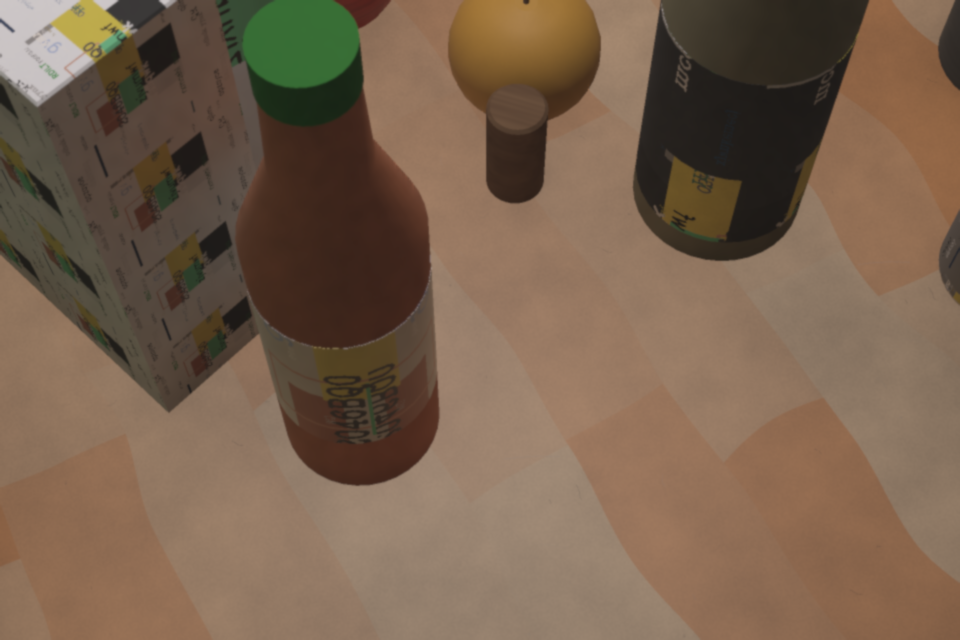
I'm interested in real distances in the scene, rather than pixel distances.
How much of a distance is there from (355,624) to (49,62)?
0.779 feet

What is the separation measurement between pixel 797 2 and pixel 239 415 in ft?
0.855

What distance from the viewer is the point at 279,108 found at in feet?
1.315

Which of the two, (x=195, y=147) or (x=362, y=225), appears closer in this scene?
(x=362, y=225)

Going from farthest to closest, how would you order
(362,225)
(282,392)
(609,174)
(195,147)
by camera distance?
1. (609,174)
2. (282,392)
3. (195,147)
4. (362,225)

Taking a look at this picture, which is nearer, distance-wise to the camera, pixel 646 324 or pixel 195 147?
pixel 195 147

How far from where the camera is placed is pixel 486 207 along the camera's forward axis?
64.6 centimetres

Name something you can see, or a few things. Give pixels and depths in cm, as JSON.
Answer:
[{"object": "bottle", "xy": [335, 255], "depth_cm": 45.1}]

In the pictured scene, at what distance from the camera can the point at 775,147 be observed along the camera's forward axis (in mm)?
563

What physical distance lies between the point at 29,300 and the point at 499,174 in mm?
197

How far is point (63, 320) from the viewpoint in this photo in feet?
2.039

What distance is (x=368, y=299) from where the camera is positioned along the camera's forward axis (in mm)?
466

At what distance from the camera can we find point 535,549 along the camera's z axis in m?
0.576

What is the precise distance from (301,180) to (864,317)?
283mm

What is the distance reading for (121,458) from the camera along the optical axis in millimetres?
593

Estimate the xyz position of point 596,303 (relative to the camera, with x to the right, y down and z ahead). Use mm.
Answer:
(47, -7, 625)

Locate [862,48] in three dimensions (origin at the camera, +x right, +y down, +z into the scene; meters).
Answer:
(0.169, -0.120, 0.685)

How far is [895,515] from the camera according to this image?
58.2 centimetres
